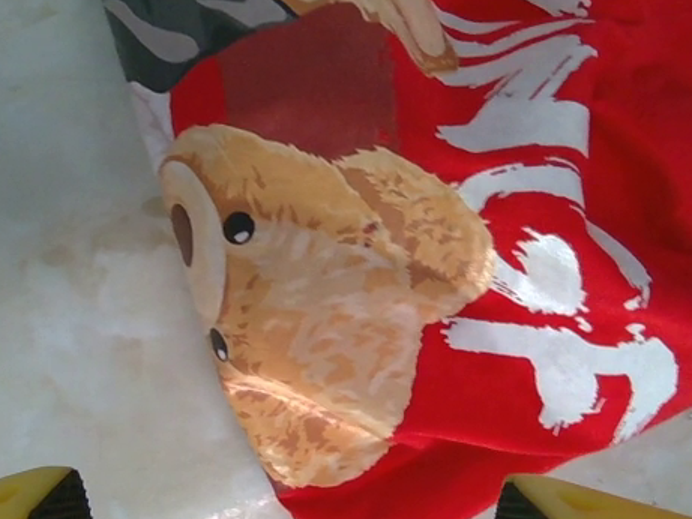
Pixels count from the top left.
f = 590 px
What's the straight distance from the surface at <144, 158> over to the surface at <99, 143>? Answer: Around 15 mm.
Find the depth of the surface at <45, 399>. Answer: Around 183 mm.
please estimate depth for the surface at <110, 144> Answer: Around 184 mm.
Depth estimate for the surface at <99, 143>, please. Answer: Around 184 mm.
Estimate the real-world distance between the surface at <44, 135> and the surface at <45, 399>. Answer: Around 85 mm.
